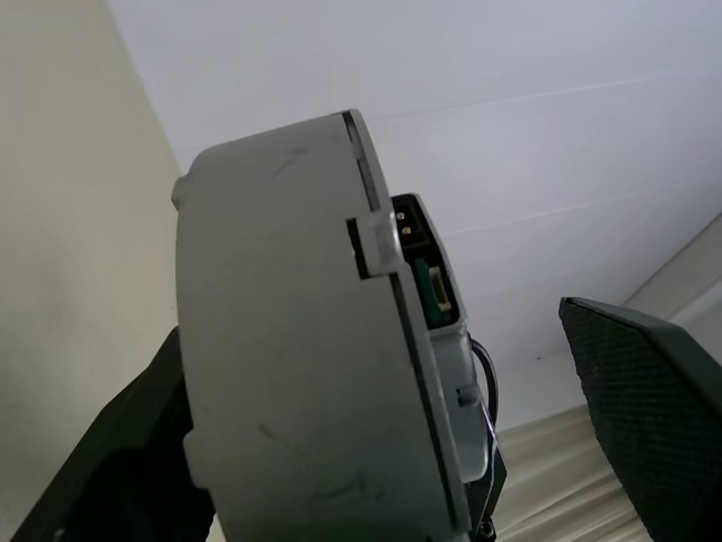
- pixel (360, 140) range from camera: 0.073 m.
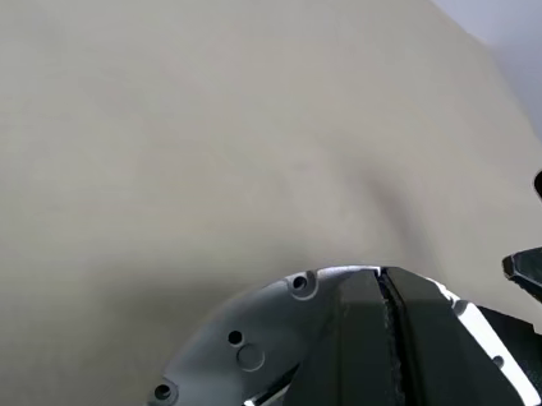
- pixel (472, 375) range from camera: 0.061 m.
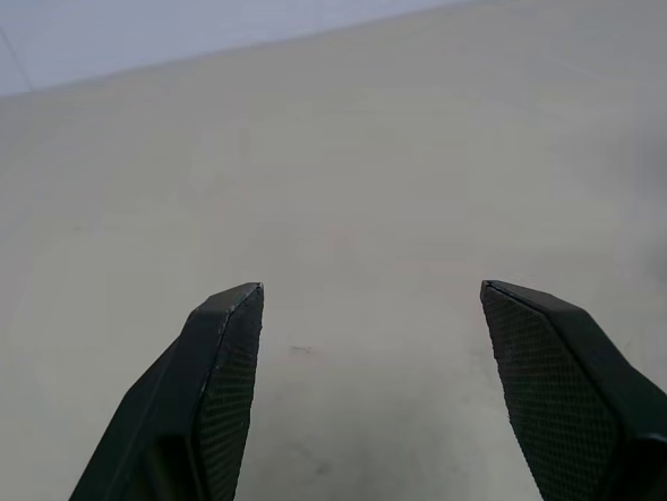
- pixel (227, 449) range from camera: 0.071 m.
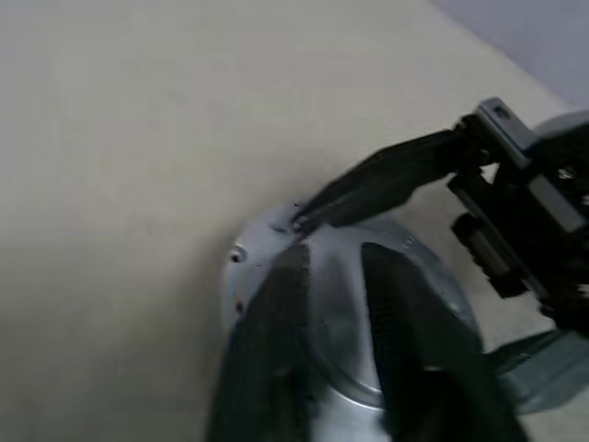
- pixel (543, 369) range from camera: 0.103 m.
